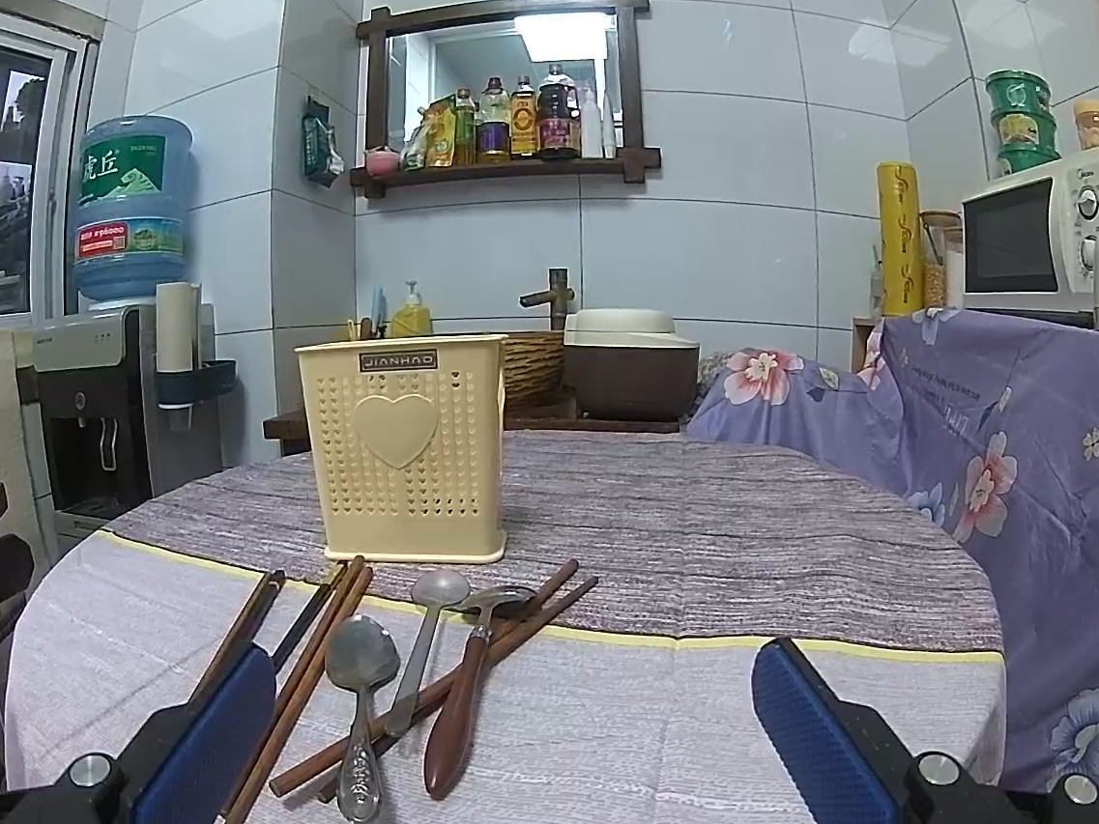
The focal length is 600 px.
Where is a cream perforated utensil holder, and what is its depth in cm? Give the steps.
Pixel: (400, 415)
Opposite edges: (315, 454), (501, 448)
Size in the image = √((501 − 315)² + (454 − 448)²) = 186 px
Actual size ≈ 13.2 cm
Depth = focal length × actual size ÷ size in the image = 600 × 13.2 ÷ 186 = 42.6 cm
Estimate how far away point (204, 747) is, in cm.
7.5
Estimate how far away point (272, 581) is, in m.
0.373
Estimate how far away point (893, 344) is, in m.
1.040
